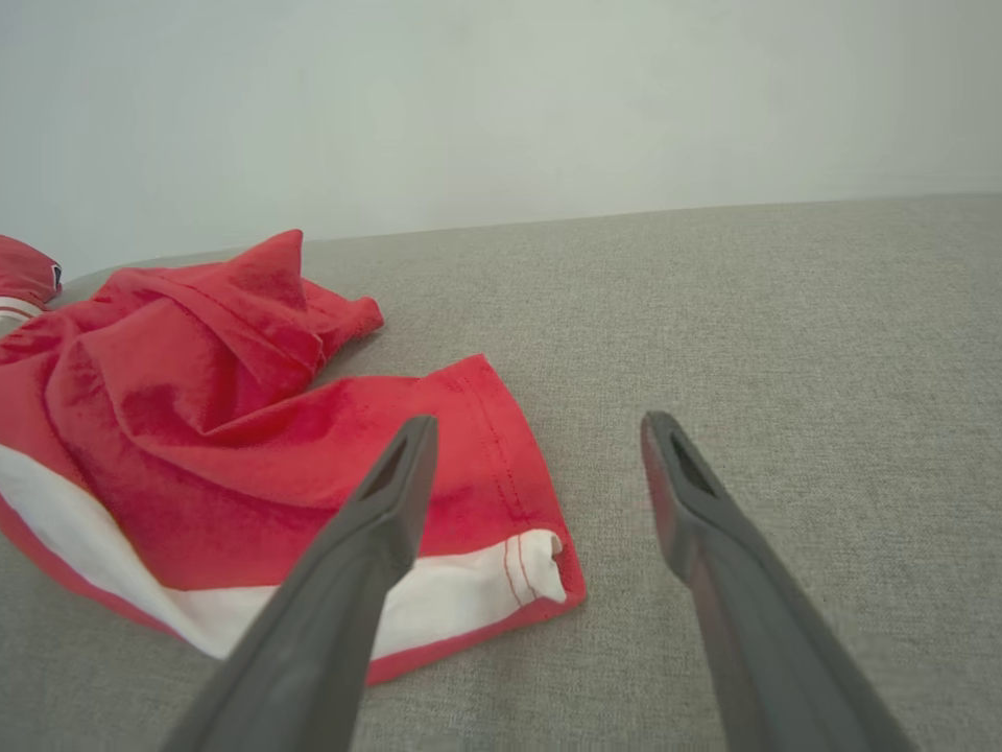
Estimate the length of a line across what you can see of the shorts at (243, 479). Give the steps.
Real size ≈ 18.5 cm
Edges: (32, 561), (500, 380)
Size in pixels = √((500 − 32)² + (561 − 380)²) = 502 px
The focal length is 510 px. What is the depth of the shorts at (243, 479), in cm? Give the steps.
Depth = focal length × real size / size in pixels = 510 × 18.5 / 502 = 18.8 cm
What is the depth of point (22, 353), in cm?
23.0
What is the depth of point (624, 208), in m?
0.592
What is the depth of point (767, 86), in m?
0.497
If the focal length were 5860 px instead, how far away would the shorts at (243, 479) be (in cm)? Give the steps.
Depth = focal length × real size / size in pixels = 5860 × 18.5 / 502 = 216.0 cm
